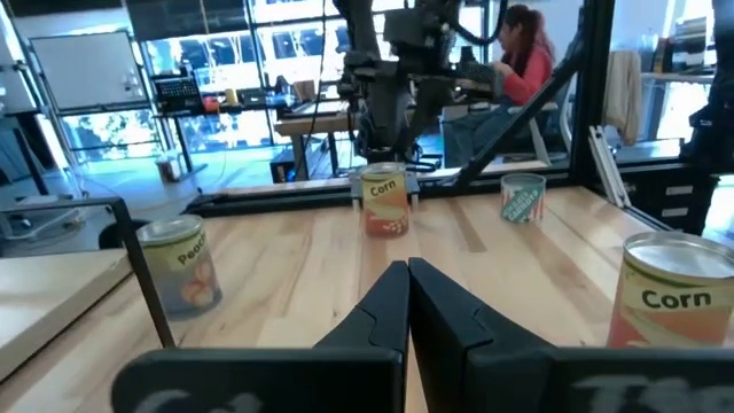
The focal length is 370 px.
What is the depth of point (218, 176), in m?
3.658
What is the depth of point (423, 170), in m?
0.768
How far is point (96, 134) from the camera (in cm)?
375.2
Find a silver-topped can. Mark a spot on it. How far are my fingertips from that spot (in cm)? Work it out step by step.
Where the fingertips would meet: pixel (405, 275), depth ≈ 11.0 cm
Silver-topped can: pixel (172, 236), depth ≈ 37.5 cm
Forward = object depth - fingertip depth = 37.5 - 11.0 = 26.5 cm
Right of the fingertips ≈ -21.1 cm
Down from the fingertips ≈ 0.8 cm
Total distance = √(forward² + right² + down²) = √(26.5² + (-21.1)² + 0.8²) = 33.9 cm
